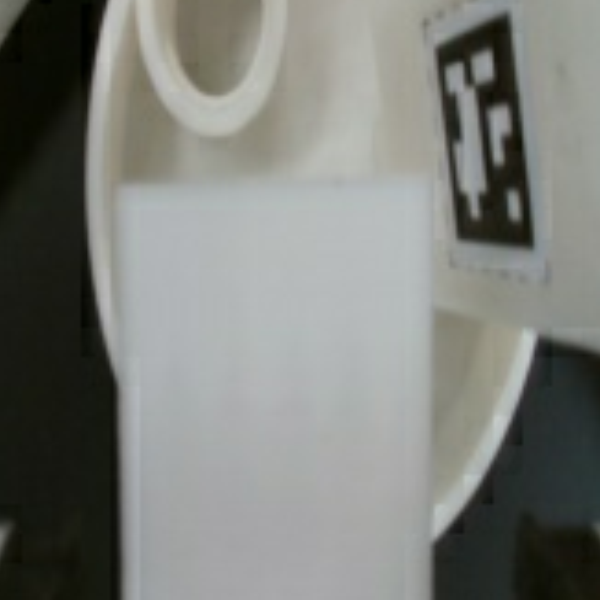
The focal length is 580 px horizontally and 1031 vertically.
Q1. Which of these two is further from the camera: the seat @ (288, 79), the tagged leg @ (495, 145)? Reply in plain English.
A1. The seat is the more distant one.

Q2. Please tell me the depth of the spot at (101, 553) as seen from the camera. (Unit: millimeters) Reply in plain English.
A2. Somewhere near 159mm.

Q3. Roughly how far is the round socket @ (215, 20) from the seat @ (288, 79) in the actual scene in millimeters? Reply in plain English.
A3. 21mm or so.

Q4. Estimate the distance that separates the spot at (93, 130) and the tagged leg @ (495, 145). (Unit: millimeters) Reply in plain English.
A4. Around 84mm, point to point.

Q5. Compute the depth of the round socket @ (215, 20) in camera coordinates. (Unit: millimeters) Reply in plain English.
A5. It's roughly 147mm from the lens.

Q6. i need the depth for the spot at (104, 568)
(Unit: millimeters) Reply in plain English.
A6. I'd estimate 159mm.

